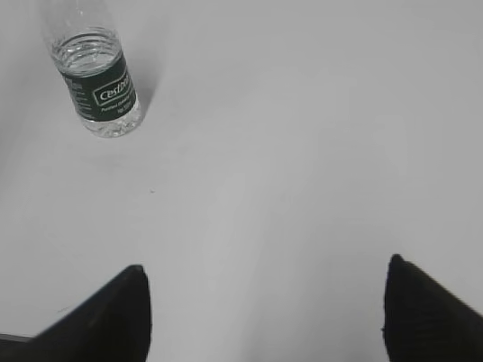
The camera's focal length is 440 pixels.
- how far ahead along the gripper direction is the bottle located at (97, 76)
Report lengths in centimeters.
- approx. 28.2 centimeters
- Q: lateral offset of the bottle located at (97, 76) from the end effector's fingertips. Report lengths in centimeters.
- left 13.6 centimeters
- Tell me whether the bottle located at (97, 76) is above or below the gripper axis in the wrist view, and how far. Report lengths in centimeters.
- up 1.4 centimeters
